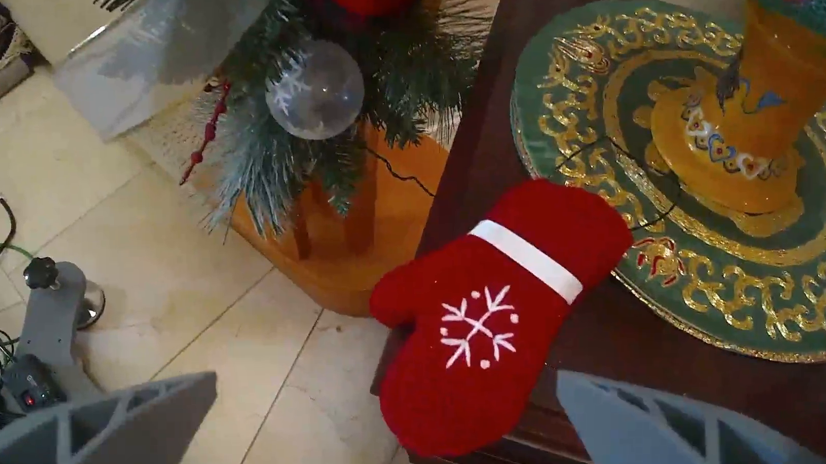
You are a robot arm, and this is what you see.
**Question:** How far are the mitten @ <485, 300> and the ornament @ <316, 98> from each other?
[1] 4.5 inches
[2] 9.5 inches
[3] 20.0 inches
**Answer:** [2]

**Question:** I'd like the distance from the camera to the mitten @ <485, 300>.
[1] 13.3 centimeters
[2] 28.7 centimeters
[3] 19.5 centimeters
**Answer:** [3]

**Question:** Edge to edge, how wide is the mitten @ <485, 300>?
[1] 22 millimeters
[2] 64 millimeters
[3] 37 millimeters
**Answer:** [2]

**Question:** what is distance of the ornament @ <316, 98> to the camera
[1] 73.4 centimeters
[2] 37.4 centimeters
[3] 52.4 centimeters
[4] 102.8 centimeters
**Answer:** [2]

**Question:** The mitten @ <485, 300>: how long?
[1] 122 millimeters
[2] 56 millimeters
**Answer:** [1]

